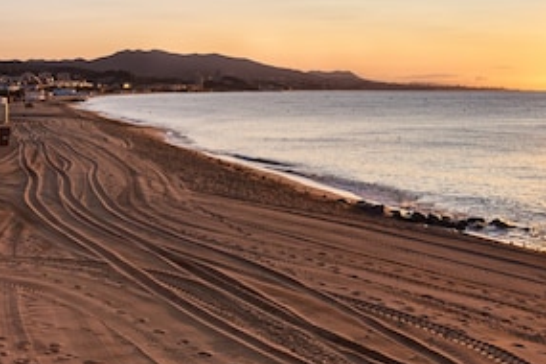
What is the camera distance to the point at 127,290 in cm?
1220

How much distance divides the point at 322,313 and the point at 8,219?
921 cm

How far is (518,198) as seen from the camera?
92.1 ft

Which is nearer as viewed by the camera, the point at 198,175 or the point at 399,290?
the point at 399,290

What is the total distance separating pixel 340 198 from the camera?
84.9 ft

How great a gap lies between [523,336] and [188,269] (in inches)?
207

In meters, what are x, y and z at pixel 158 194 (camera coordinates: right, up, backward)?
(-2.94, -0.32, -23.21)

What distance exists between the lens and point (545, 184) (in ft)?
106

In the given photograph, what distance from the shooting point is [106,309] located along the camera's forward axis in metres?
11.1

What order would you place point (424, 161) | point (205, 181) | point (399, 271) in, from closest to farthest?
point (399, 271) → point (205, 181) → point (424, 161)

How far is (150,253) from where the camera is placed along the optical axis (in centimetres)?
1484

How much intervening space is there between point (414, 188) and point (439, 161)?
12368 millimetres

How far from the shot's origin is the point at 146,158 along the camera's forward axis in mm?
34945

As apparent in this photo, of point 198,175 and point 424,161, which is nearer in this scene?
point 198,175

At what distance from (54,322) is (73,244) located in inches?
207

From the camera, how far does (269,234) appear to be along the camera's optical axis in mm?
17525

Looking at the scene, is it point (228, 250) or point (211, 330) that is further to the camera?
point (228, 250)

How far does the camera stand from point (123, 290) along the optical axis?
12.2 m

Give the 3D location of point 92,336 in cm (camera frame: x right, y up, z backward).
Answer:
(-197, -169, -986)

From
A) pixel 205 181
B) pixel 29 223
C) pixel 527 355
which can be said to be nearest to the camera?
pixel 527 355

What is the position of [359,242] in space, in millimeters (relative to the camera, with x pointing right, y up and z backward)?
(1624, -1143, -17139)

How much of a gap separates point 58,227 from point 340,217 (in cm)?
647

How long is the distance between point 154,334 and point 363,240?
799 centimetres
